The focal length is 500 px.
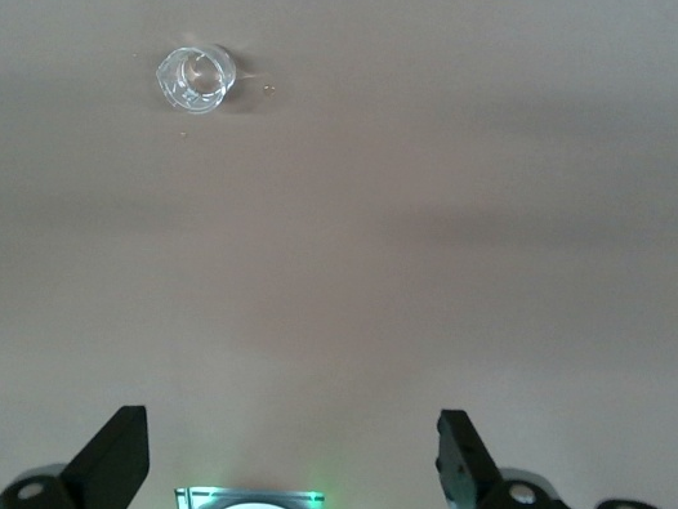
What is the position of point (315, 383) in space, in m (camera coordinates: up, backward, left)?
(-0.149, -0.583, 0.028)

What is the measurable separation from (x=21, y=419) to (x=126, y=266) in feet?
0.902

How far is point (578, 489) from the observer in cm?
67.8

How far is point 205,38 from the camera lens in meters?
0.404

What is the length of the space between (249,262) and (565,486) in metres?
0.523

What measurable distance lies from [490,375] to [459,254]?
0.551ft

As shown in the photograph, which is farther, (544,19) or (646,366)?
(646,366)

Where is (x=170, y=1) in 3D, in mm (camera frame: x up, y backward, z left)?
(204, -391, 136)

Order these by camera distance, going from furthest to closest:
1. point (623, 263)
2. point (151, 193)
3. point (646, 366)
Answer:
point (646, 366)
point (623, 263)
point (151, 193)

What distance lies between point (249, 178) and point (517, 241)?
27.0cm

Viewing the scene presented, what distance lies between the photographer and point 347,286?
52.0 centimetres

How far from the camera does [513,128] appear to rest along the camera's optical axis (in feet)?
1.458

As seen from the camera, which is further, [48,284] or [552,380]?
[552,380]

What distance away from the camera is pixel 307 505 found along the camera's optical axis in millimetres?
685

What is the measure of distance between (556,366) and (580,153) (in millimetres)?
252

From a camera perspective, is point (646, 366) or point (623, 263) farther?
point (646, 366)

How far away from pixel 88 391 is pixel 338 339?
303mm

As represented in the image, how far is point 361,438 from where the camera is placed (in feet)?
2.054

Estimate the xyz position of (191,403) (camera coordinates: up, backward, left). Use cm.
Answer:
(-17.8, -59.5, 17.6)

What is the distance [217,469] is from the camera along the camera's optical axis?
0.649 meters

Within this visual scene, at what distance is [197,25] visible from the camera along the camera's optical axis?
0.399 metres

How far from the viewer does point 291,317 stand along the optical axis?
1.763ft

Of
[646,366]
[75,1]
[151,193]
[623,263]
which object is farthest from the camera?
[646,366]
